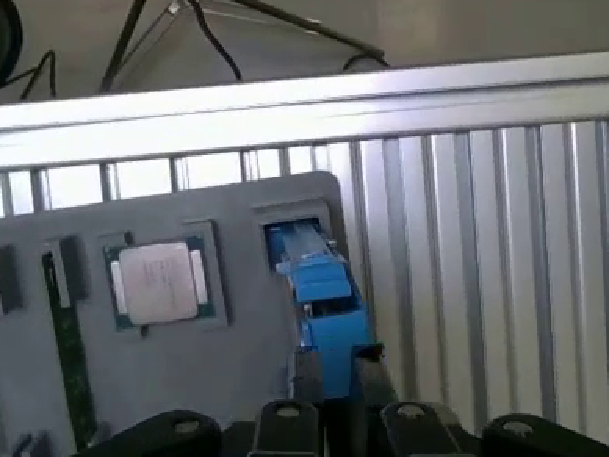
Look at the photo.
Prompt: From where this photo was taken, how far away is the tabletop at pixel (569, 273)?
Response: roughly 36.0 centimetres

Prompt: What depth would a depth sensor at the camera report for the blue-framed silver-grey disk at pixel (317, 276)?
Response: roughly 20.3 centimetres

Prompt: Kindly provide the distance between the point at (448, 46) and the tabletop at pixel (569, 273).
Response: roughly 85.8 centimetres

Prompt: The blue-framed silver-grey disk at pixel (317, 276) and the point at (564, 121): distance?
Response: roughly 22.2 centimetres

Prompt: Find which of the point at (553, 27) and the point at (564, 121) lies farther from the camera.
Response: the point at (553, 27)

